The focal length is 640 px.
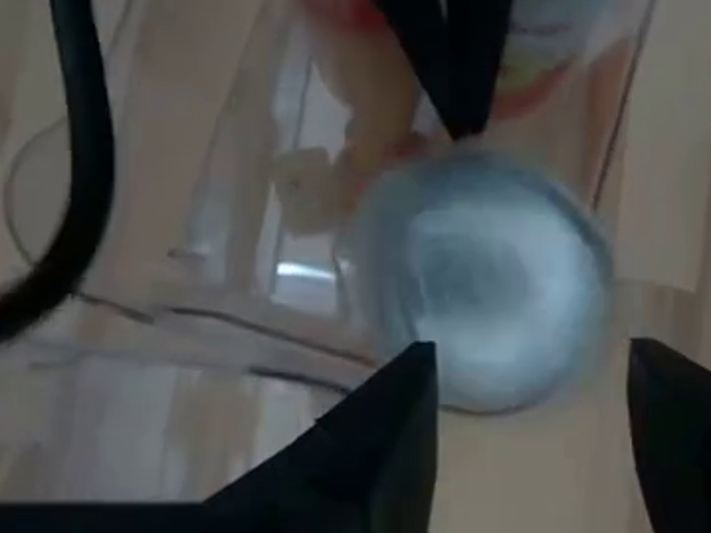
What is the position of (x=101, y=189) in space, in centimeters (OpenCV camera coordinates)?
(-10.9, -3.4, 30.4)

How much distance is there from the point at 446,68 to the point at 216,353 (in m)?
0.183

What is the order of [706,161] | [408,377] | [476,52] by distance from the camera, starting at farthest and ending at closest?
[706,161]
[476,52]
[408,377]

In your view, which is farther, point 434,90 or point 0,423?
point 0,423

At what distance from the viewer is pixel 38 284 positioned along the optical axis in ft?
0.994

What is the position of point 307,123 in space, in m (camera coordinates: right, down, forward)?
(-0.020, -0.065, 0.299)

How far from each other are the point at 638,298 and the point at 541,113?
0.097 meters

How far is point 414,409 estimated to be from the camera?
0.265ft

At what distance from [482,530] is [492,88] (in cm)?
20.0

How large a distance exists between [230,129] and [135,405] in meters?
0.127

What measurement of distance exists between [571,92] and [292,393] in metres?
0.188

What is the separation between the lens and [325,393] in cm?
28.8

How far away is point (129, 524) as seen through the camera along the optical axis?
0.038 metres

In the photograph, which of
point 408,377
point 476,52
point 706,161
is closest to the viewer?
point 408,377

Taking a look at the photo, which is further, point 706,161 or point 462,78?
point 706,161

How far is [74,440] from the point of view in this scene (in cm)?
29.5

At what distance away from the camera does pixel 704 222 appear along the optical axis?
27.9 cm

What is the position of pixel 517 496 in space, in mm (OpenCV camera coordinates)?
(72, 101, 277)

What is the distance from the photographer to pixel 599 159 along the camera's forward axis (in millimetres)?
286

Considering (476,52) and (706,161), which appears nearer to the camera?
(476,52)

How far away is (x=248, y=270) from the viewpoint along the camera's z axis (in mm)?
296

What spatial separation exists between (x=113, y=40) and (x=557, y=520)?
0.961 ft

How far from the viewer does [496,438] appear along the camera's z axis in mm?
279
